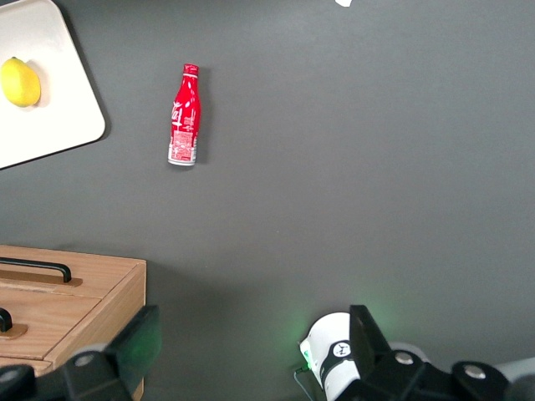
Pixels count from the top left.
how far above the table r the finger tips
About 53.4 centimetres
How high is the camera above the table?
About 67.2 centimetres
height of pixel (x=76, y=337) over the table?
About 25.2 centimetres
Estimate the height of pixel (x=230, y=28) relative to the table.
About 0.0 centimetres
